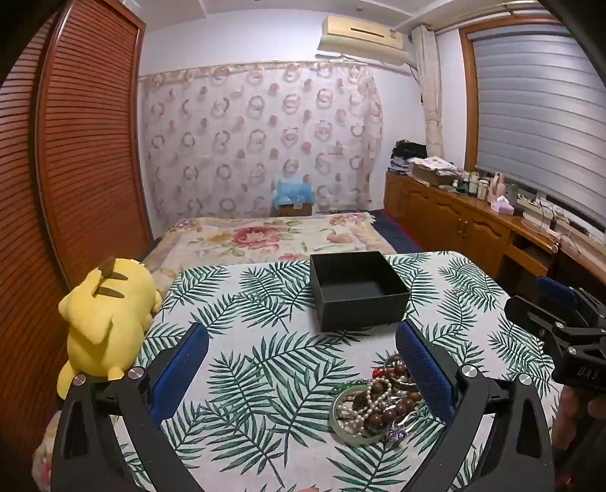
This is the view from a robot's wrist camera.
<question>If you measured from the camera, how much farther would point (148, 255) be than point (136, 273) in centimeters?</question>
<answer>45.1</answer>
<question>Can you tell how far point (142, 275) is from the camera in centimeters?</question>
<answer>59.4</answer>
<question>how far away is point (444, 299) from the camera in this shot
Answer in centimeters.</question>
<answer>36.5</answer>
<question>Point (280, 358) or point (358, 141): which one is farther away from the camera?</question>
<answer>point (358, 141)</answer>
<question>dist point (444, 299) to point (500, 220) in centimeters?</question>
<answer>113.8</answer>
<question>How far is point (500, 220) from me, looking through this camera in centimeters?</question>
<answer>99.0</answer>
